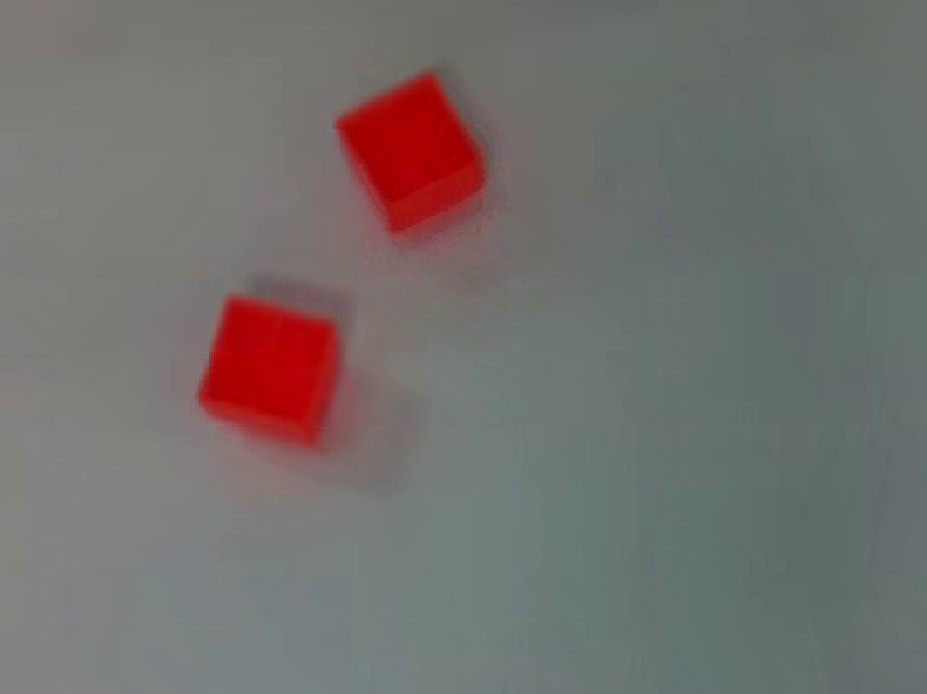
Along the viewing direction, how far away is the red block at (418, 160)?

~20.5 centimetres

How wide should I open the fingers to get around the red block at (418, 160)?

~1.7 centimetres

